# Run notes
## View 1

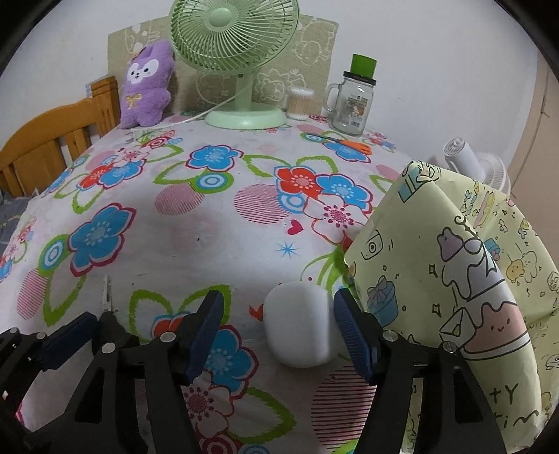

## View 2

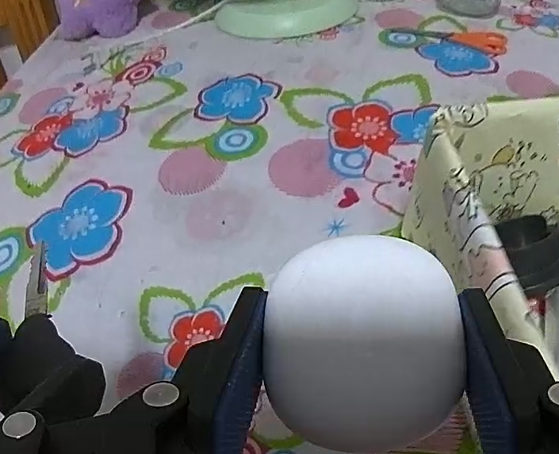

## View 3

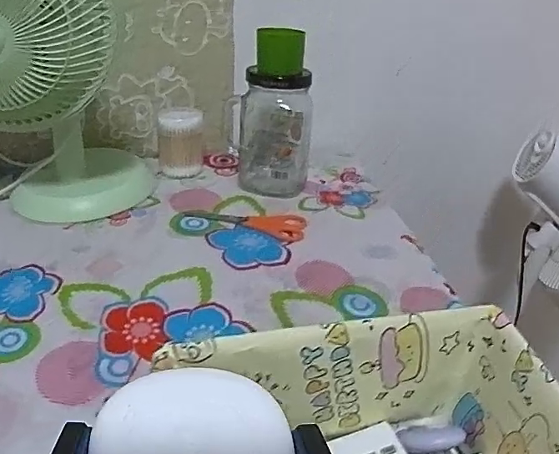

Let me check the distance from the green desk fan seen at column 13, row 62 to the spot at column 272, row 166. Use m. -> About 0.293 metres.
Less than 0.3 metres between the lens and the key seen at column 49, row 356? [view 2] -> Yes
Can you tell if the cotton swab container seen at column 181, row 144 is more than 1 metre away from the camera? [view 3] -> No
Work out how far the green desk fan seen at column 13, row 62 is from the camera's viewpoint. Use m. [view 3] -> The green desk fan seen at column 13, row 62 sits about 0.384 metres away.
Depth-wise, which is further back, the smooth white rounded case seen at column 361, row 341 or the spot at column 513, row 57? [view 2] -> The spot at column 513, row 57, by depth.
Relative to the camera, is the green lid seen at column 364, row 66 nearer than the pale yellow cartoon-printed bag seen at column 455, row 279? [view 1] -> No
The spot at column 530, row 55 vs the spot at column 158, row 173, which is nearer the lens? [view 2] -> It's the spot at column 158, row 173.
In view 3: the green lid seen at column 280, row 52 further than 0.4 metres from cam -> Yes
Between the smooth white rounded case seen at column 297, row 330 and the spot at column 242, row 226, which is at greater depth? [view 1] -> I'd go with the spot at column 242, row 226.
